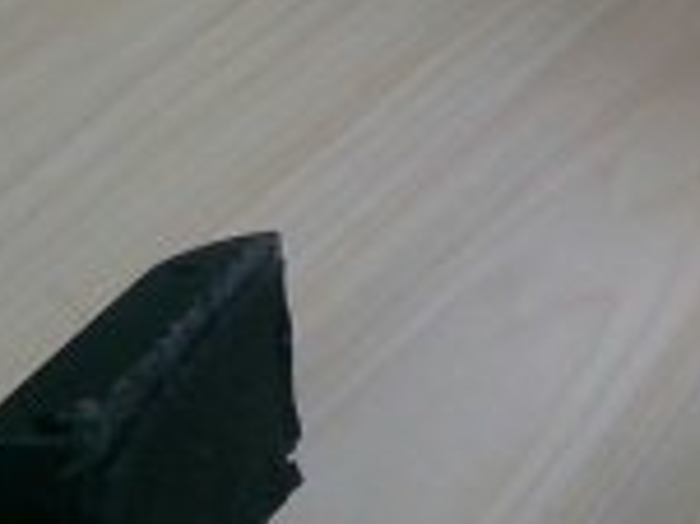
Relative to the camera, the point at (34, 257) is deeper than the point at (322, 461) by 39 millimeters.
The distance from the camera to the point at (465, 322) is 226 millimeters.
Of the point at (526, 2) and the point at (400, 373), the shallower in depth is the point at (400, 373).
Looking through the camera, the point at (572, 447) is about 207 millimeters away.
